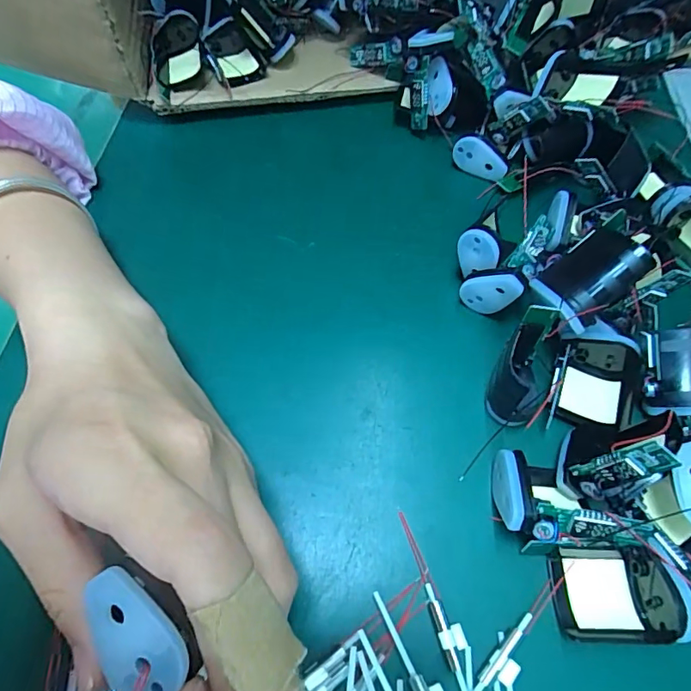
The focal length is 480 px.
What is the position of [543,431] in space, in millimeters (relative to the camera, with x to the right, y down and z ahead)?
(93, 40, 225)

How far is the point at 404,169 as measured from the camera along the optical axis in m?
0.323

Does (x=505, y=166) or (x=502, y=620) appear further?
(x=505, y=166)

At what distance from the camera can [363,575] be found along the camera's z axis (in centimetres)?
19.7

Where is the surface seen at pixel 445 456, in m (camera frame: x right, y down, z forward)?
(0.046, 0.051, 0.221)

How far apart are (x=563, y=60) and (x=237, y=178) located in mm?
210

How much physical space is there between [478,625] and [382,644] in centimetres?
3.8

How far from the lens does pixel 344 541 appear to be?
20.4cm

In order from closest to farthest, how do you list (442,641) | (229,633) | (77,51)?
(229,633) → (442,641) → (77,51)

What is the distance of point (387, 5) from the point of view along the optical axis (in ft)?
1.015

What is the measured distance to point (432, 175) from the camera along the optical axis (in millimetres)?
321

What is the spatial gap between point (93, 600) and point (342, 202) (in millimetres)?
255

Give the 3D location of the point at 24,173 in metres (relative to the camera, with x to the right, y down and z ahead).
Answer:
(-0.168, -0.090, 0.251)

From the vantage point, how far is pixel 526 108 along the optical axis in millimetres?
284

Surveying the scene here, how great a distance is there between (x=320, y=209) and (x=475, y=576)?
225 millimetres

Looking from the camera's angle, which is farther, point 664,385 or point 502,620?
point 664,385

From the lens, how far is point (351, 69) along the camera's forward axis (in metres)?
0.339

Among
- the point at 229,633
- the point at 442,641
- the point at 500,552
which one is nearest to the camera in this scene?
the point at 229,633

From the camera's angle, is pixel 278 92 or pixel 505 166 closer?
pixel 505 166

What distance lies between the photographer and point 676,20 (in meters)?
0.354

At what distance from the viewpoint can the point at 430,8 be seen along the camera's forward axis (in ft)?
1.013

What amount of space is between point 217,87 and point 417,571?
1.043 ft

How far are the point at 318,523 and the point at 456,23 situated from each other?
30.5 cm
